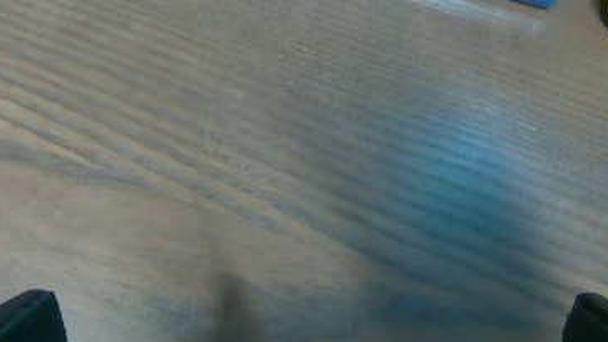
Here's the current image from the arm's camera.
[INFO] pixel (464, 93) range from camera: 22.7 cm
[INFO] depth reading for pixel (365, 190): 20.4 cm
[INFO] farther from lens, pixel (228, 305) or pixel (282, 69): pixel (282, 69)
